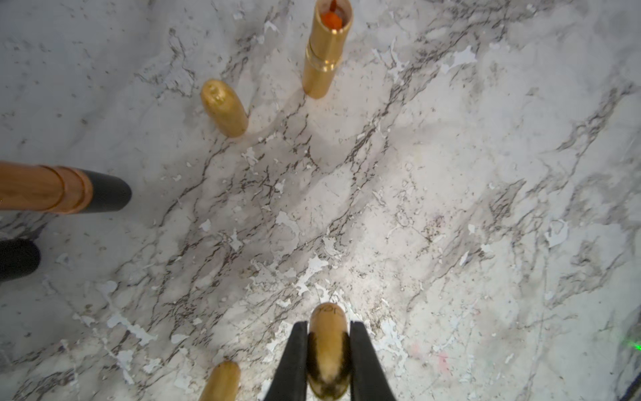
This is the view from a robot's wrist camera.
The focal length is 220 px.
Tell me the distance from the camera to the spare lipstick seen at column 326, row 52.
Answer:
105 mm
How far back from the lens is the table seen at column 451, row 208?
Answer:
168 mm
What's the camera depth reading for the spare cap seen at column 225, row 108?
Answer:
110 mm
